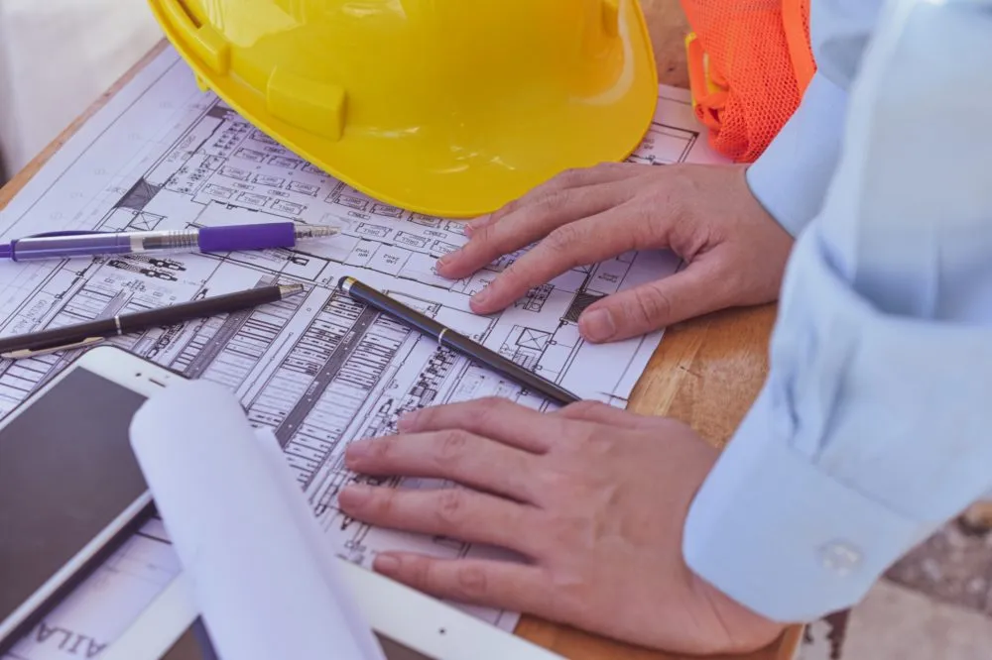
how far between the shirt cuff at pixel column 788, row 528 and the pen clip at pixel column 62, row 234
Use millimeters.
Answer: Approximately 356 millimeters.
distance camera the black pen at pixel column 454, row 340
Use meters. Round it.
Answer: Close to 0.58 meters.
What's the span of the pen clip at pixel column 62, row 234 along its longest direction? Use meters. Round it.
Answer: 0.04 meters or so.
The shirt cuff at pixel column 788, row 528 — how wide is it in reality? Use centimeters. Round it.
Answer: Maybe 7 centimeters.
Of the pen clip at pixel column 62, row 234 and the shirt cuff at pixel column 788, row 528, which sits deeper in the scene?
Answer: It's the pen clip.
